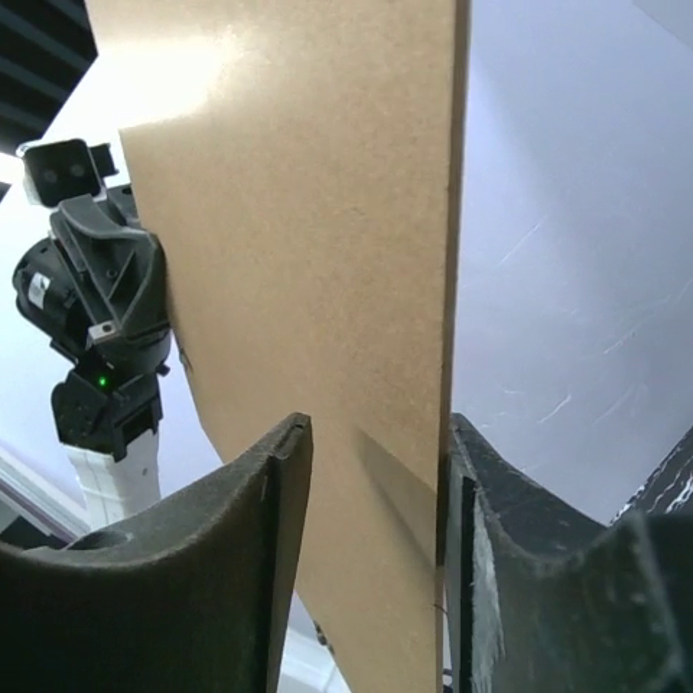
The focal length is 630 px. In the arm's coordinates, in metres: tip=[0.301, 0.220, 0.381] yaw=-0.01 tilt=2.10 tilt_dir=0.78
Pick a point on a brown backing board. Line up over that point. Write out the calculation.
Brown backing board: at (292, 130)
Where the gripper would land: (372, 429)
Error right in the picture ≈ 0.041 m (measured in the arm's xy plane; from this camera angle, the point appears left of the landing spot)
Error up in the picture ≈ -0.009 m (measured in the arm's xy plane; from this camera angle, the point appears above the landing spot)
Picture right, in the arm's axes = (cos(yaw), sin(yaw)) = (cos(-0.01), sin(-0.01)) = (1.000, -0.010)
Picture up, in the arm's axes = (-sin(yaw), cos(yaw)) = (0.010, 1.000)
Move = error right · picture right + error up · picture up = 0.041 · (1.000, -0.010) + (-0.009) · (0.010, 1.000) = (0.041, -0.009) m
Target = tip + move = (0.301, 0.220) + (0.041, -0.009) = (0.342, 0.211) m
Length of the move = √(0.041² + (-0.009)²) = 0.042 m
Lined up to begin with (within 0.02 m)? 0.042 ≥ 0.02, so no
